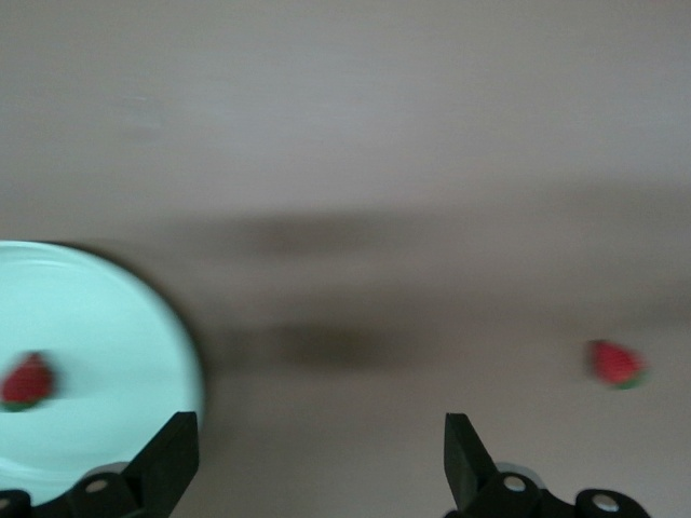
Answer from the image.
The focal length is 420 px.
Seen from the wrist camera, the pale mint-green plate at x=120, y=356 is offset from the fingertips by 14.6 centimetres left.
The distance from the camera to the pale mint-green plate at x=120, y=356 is 28.3 centimetres.
